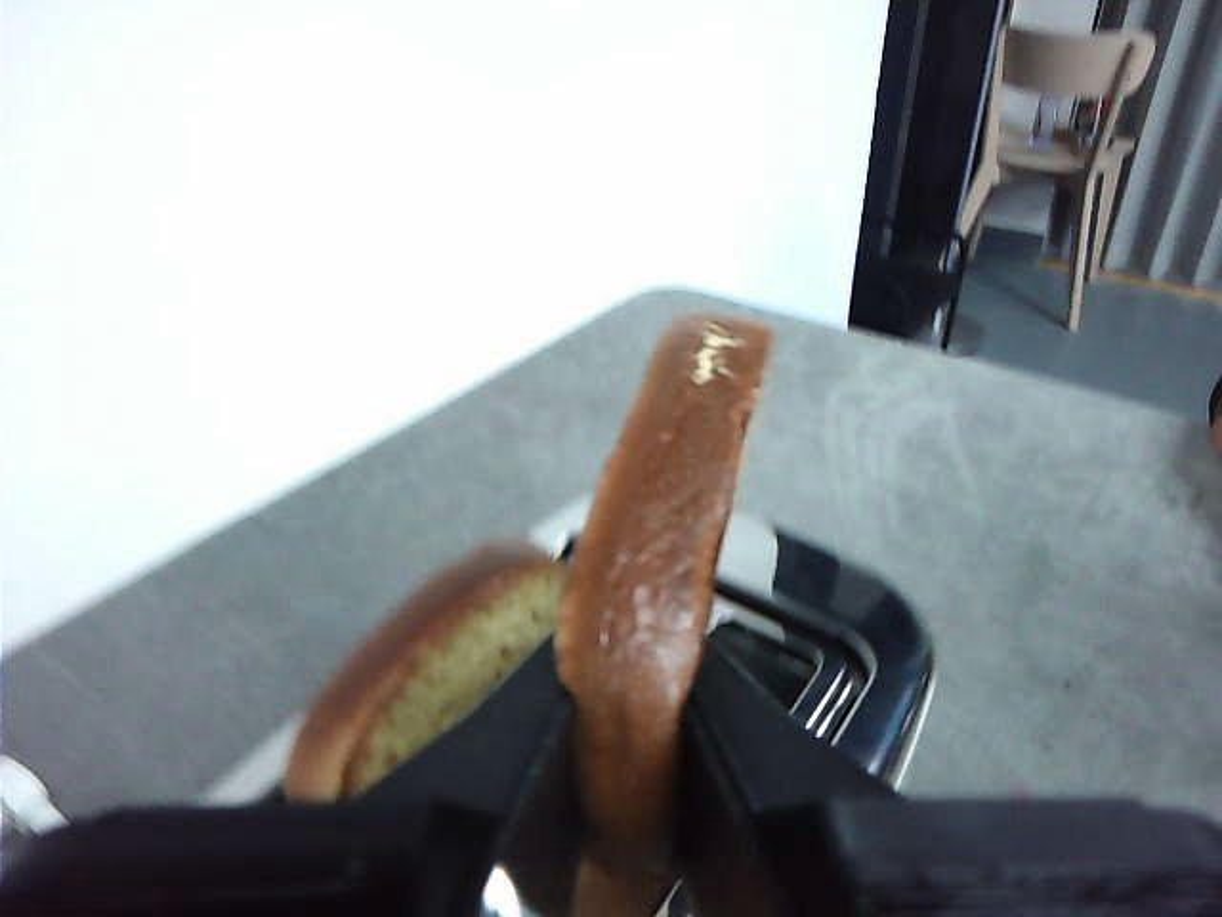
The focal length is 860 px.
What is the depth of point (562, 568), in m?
0.276
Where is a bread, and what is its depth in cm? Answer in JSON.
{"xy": [638, 587], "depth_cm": 9.5}
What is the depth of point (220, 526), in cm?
64.5
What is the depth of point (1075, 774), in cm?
45.6
